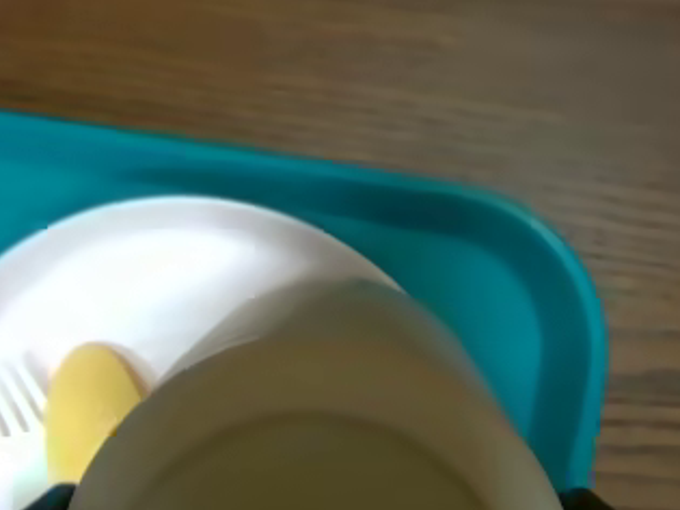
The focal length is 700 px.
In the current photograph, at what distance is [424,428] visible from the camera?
0.068m

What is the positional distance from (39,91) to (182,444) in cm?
20.2

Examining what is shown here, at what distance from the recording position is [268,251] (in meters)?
0.206

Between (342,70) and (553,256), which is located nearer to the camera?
(553,256)

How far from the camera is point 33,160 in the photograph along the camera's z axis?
22.7 cm

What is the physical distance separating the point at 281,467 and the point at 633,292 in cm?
17.8

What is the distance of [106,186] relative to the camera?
8.92 inches

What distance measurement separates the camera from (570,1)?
8.82 inches

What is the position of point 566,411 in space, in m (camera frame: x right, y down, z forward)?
(0.065, 0.045, 0.203)

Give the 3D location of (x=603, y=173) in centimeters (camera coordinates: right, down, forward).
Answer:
(8.1, -2.5, 22.0)

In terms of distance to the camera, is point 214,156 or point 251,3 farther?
point 251,3

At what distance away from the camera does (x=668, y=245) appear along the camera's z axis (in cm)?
21.7

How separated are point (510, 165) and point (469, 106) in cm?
2.3

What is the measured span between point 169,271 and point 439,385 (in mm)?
154

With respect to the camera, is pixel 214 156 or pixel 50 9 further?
pixel 50 9

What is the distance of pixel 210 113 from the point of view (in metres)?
0.230

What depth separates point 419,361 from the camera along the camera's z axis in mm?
74

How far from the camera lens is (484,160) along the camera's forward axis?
22.3 centimetres

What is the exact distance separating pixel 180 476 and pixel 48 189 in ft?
0.608

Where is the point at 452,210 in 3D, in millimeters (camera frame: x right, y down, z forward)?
(33, -13, 209)

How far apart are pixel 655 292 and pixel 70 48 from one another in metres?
0.205
